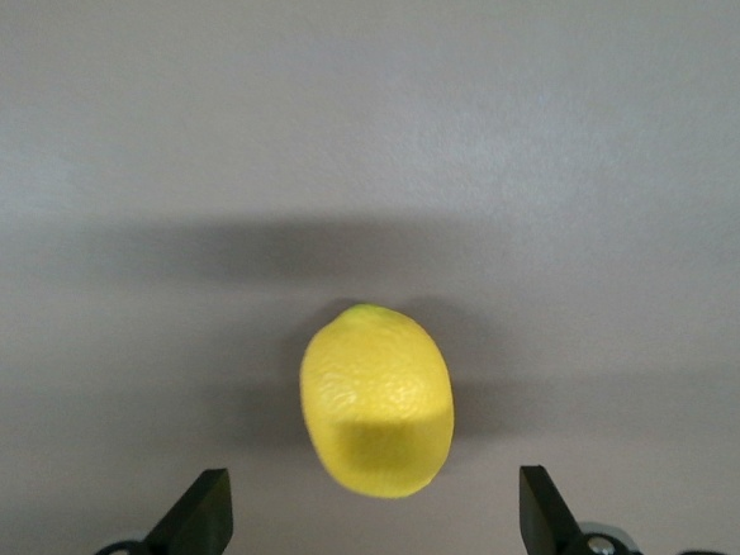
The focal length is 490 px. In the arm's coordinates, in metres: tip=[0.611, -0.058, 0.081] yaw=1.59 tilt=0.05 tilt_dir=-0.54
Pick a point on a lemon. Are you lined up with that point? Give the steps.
Lemon: pixel (375, 382)
Going straight down, the gripper lands at: (383, 428)
Gap right in the picture ≈ -0.003 m
Gap up in the picture ≈ 0.018 m
Picture right, in the arm's axes = (cos(yaw), sin(yaw)) = (cos(1.59), sin(1.59)) = (-0.019, 1.000)
Picture up, in the arm's axes = (-sin(yaw), cos(yaw)) = (-1.000, -0.019)
Move = gap right × picture right + gap up × picture up = -0.003 × (-0.019, 1.000) + 0.018 × (-1.000, -0.019) = (-0.018, -0.003) m
Goal = tip + move = (0.611, -0.058) + (-0.018, -0.003) = (0.593, -0.061) m
Length of the move = √((-0.018)² + (-0.003)²) = 0.018 m
Lined up (within 0.02 m)? 0.018 < 0.02, so yes
